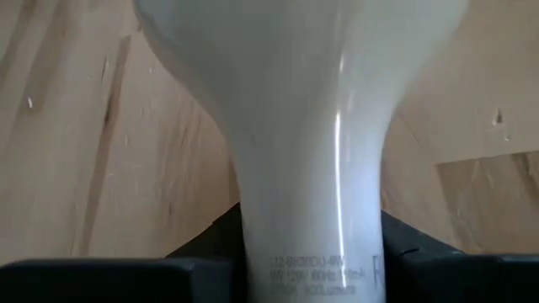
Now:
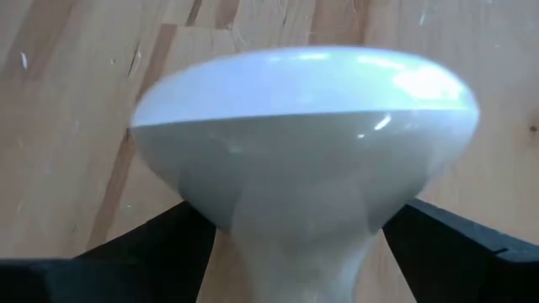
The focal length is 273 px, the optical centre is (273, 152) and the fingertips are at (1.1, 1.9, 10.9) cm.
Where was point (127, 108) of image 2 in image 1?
[103, 104]
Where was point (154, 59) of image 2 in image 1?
[118, 64]
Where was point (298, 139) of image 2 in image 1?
out of view
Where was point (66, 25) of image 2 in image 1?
[56, 66]
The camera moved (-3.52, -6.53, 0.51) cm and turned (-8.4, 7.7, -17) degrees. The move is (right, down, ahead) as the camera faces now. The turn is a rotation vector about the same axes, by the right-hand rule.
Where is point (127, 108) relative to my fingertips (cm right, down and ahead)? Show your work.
Same point in image 1: (103, 104)
Lens distortion: small
With the camera's turn undone = (103, 104) rotated by (8.4, -7.7, 17) degrees = (68, -7)
Parallax in y = -7 − 108 = -115 px
Pixels from centre = -7 − 152 = -159 px
Depth = (focal length × move down − pixels from centre × move ahead) / parallax = (273 × (-6.53) − (-159) × 0.51) / (-115) = (-1782.69 − (-81.09)) / (-115) = -1701.6 / (-115) = 14.8 cm
Right of the camera = (x − centre x) × depth / focal length = (127 − 273) × 14.8 / 273 = -7.9 cm
Down from the camera = (y − centre y) × depth / focal length = (108 − 152) × 14.8 / 273 = -2.4 cm
From the fingertips = (right, down, depth) − fingertips = (-7.9, -2.4, 14.8) − (1.1, 1.9, 10.9) = (-9.0, -4.3, 3.9) cm
Would closing now pinch that exact spot? no
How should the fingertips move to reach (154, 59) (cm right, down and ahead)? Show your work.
Same point in image 1: (118, 64)
Lens distortion: small
With the camera's turn undone = (118, 64) rotated by (8.4, -7.7, 17) degrees = (97, -49)
Parallax in y = -49 − 59 = -108 px
Pixels from centre = -49 − 152 = -201 px
Depth = (focal length × move down − pixels from centre × move ahead) / parallax = (273 × (-6.53) − (-201) × 0.51) / (-108) = (-1782.69 − (-102.51)) / (-108) = -1680.18 / (-108) = 15.6 cm
Right of the camera = (x − centre x) × depth / focal length = (154 − 273) × 15.6 / 273 = -6.8 cm
Down from the camera = (y − centre y) × depth / focal length = (59 − 152) × 15.6 / 273 = -5.3 cm
From the fingertips = (right, down, depth) − fingertips = (-6.8, -5.3, 15.6) − (1.1, 1.9, 10.9) = (-7.9, -7.2, 4.7) cm
Would closing now pinch that exact spot? no
